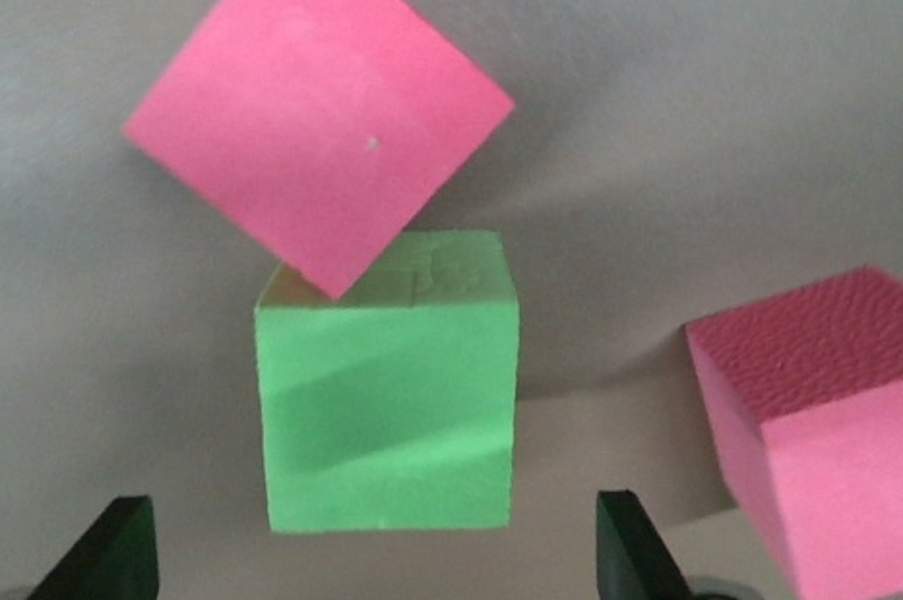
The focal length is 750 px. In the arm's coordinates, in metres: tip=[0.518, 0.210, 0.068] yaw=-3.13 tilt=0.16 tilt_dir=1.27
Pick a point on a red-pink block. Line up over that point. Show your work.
Red-pink block: pixel (869, 411)
Where the gripper would land: (383, 464)
Error right in the image ≈ 0.113 m
Error up in the image ≈ 0.013 m
Image right, in the arm's axes = (cos(yaw), sin(yaw)) = (cos(-3.13), sin(-3.13)) = (-1.000, -0.012)
Image up, in the arm's axes = (-sin(yaw), cos(yaw)) = (0.012, -1.000)
Move = error right × image right + error up × image up = 0.113 × (-1.000, -0.012) + 0.013 × (0.012, -1.000) = (-0.113, -0.014) m
Goal = tip + move = (0.518, 0.210) + (-0.113, -0.014) = (0.405, 0.196) m
Distance to move = √((-0.113)² + (-0.014)²) = 0.114 m
Lined up to begin with (within 0.02 m)? 0.114 ≥ 0.02, so no
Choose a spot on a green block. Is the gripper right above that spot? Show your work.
Green block: pixel (390, 380)
Where the gripper would land: (383, 464)
Error right in the image ≈ 0.002 m
Error up in the image ≈ 0.022 m
Image right, in the arm's axes = (cos(yaw), sin(yaw)) = (cos(-3.13), sin(-3.13)) = (-1.000, -0.012)
Image up, in the arm's axes = (-sin(yaw), cos(yaw)) = (0.012, -1.000)
Move = error right × image right + error up × image up = 0.002 × (-1.000, -0.012) + 0.022 × (0.012, -1.000) = (-0.002, -0.022) m
Goal = tip + move = (0.518, 0.210) + (-0.002, -0.022) = (0.516, 0.188) m
Distance to move = √((-0.002)² + (-0.022)²) = 0.022 m
Lined up (within 0.02 m)? 0.022 ≥ 0.02, so no
